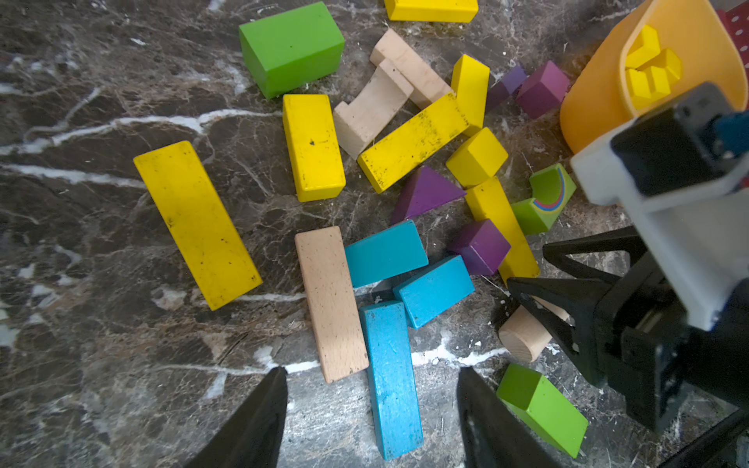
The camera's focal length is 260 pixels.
> After going 0.1 meters forward, am I still short of the long scuffed yellow plank at (170, 168)?
No
> What two moves in the plane perpendicular to the gripper's axis would put the TCP in line with the small yellow cube at (480, 156)? (in m) No need to be exact.
right 0.09 and up 0.05
> Does reaching the blue bar at (396, 413) mean moving the hand left or right?
right
> Check: the long scuffed yellow plank at (170, 168) lies to the left of the end effector?
Yes
> How far above or below the gripper's pointing line is the long scuffed yellow plank at (170, 168) in the wrist camera image? (in m) No need to be exact.
up 0.05
> how far the bare wooden cylinder at (524, 335) from gripper fingers
(in m) No need to be exact. Number only.
0.16
